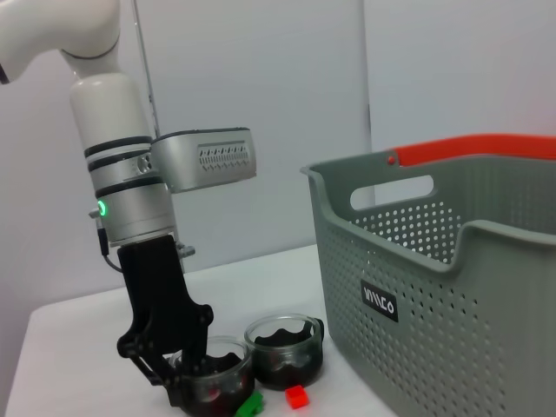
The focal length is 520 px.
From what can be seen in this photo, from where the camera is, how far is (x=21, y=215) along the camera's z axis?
804 mm

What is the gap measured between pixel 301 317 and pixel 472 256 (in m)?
0.29

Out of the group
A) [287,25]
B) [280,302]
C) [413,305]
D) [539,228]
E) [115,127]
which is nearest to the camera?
[413,305]

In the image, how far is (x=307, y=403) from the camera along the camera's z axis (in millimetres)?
494

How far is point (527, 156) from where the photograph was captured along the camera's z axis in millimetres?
597

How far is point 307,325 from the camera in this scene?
1.824 feet

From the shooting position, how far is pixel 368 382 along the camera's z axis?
50.2cm

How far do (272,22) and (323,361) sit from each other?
54.9cm

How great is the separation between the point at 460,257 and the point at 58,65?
2.192ft

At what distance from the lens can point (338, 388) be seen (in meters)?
0.52

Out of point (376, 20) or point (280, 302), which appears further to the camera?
point (376, 20)

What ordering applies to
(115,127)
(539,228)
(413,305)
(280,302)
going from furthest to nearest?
1. (280,302)
2. (539,228)
3. (115,127)
4. (413,305)

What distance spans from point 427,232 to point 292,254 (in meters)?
0.31

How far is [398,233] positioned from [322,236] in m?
0.14

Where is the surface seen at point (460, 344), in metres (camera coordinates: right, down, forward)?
(0.118, 0.089, 0.353)

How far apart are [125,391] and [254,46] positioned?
0.55 metres

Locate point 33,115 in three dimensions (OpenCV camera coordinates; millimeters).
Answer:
(-366, -139, 778)

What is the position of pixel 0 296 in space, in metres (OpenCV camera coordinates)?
(-0.436, 0.133, 0.819)

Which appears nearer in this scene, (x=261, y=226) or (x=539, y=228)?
(x=539, y=228)

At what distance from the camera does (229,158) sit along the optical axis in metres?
0.47

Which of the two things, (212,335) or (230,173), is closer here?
(230,173)

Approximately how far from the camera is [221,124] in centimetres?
86.1

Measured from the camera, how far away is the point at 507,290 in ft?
0.99
